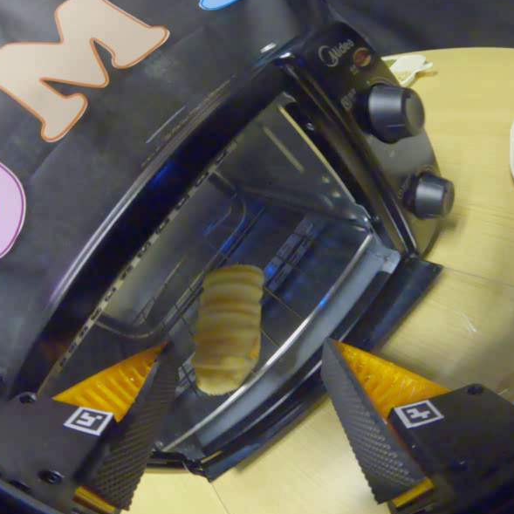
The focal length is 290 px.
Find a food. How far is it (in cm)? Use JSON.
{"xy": [227, 328], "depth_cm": 15.4}
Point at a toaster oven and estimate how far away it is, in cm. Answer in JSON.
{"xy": [314, 174], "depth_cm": 17.1}
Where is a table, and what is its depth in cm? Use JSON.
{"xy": [497, 244], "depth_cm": 16.4}
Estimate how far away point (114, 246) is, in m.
0.097
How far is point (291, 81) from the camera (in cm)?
10.6
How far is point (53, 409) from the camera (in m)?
0.058
